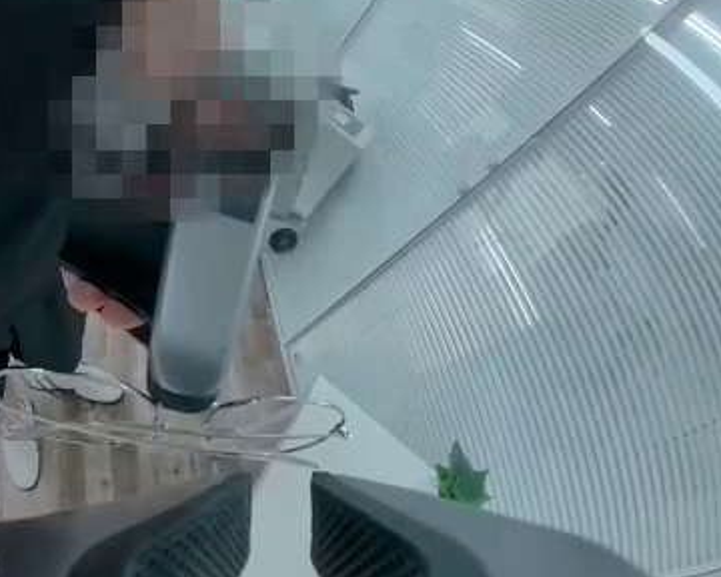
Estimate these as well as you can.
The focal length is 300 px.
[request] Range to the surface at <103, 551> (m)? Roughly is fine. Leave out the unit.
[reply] 0.04
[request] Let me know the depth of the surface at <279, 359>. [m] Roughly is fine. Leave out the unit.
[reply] 1.39
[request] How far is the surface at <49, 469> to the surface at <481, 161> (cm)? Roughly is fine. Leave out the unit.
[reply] 175
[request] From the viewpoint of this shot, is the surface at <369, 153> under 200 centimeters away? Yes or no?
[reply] Yes
